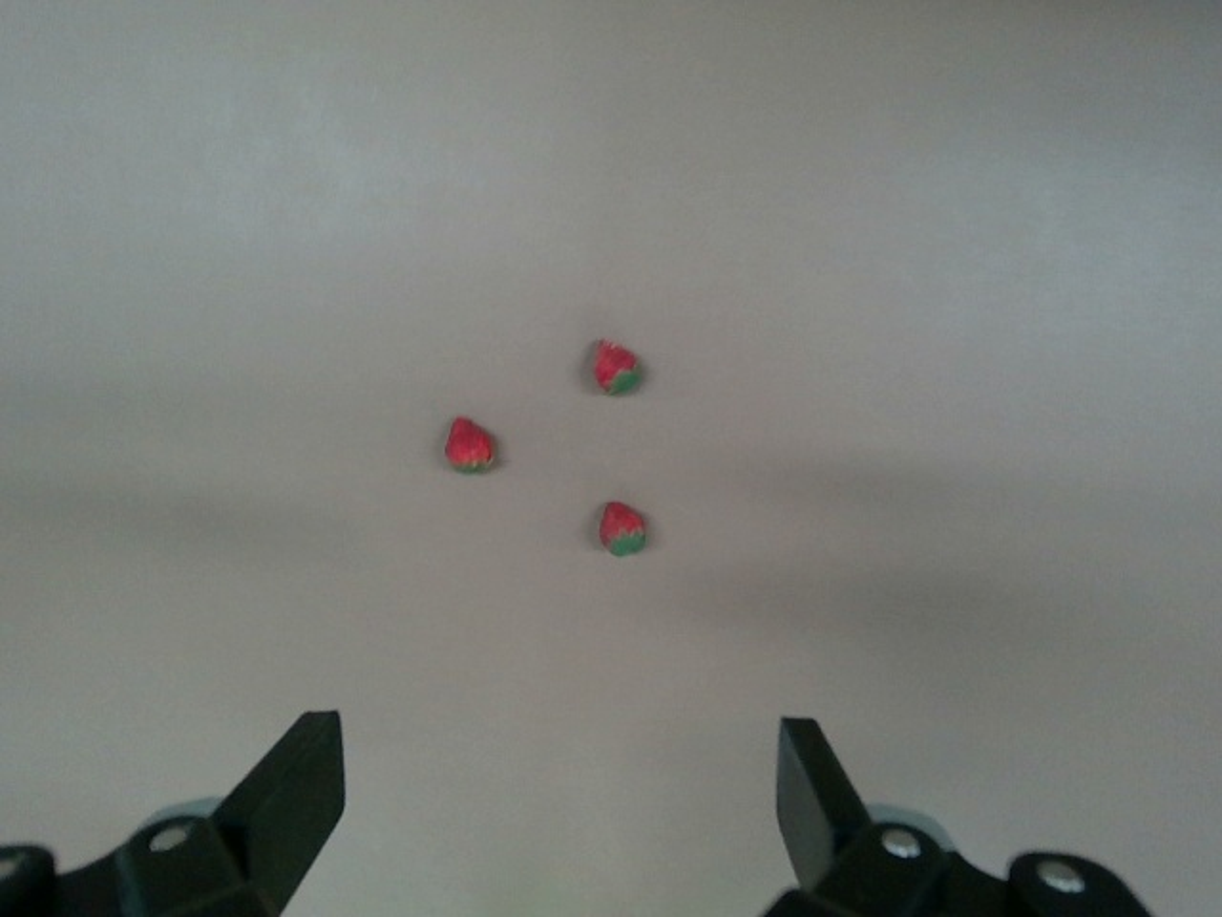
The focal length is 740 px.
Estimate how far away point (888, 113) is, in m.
0.468
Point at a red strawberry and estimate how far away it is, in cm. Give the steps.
Location: (468, 447)
Edges: (447, 439), (492, 454)
Apparent size = sqrt((492 - 447)**2 + (454 - 439)**2) = 47 px
True size ~ 3.2 cm
Distance = focal length * true size / apparent size = 740 * 3.2 / 47 = 50.4 cm
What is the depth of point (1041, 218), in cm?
48.3
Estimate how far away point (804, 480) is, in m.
0.527
